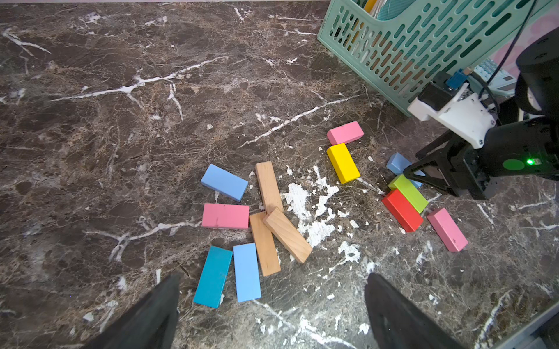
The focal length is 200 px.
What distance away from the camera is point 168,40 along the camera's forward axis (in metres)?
0.36

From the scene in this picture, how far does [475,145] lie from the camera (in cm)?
22.8

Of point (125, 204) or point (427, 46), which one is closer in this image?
point (125, 204)

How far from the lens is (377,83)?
401 mm

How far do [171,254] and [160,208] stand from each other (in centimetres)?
6.0

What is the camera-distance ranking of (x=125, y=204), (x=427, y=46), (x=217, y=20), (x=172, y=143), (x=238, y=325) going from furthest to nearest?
(x=217, y=20) > (x=427, y=46) > (x=172, y=143) > (x=125, y=204) > (x=238, y=325)

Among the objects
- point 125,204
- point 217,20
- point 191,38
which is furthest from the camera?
point 217,20

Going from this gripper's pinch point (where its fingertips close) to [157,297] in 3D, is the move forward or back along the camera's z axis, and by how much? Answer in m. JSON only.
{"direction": "back", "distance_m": 0.021}

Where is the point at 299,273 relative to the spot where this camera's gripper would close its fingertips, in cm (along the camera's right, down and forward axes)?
(3.6, 7.8, 17.2)

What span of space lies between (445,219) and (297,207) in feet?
0.82

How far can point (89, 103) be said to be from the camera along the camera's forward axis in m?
0.30

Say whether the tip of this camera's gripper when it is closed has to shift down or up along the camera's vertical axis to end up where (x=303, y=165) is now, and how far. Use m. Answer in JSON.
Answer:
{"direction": "up", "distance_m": 0.062}

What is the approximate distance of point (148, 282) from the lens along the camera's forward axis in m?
0.23

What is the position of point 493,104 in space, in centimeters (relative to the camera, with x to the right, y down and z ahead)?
(28.4, -8.4, 25.1)

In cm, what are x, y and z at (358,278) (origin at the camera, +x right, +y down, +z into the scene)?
(12.1, 14.0, 27.7)

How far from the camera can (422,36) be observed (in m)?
0.32

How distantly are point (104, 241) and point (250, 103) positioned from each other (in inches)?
10.99

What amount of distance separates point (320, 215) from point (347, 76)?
29.1 cm

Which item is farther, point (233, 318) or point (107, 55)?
point (107, 55)

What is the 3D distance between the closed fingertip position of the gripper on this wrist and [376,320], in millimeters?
48

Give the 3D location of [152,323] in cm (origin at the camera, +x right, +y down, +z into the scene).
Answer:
(-4.3, 5.0, 7.0)

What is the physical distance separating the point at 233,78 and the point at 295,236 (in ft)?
0.93

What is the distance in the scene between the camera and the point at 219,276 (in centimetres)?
23.8

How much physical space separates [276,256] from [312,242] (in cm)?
6.1

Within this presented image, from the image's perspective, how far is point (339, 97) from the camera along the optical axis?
0.39 meters

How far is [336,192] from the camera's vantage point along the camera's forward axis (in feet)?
1.04
